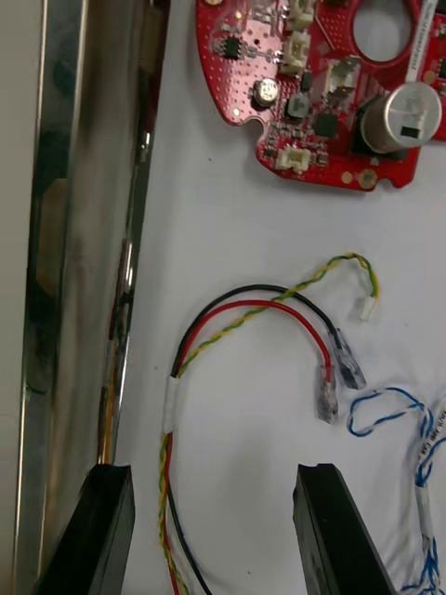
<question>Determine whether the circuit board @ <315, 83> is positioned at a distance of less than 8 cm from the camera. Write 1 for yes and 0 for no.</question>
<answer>0</answer>
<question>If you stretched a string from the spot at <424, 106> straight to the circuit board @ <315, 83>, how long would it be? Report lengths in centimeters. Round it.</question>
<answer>3</answer>
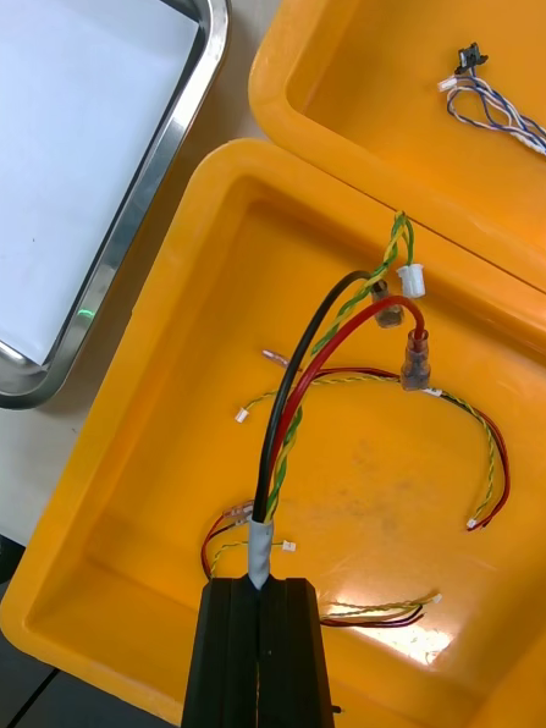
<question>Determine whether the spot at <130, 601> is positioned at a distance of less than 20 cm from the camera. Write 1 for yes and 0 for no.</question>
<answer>0</answer>
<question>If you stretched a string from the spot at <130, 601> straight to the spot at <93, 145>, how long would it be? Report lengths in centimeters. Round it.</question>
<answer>29</answer>
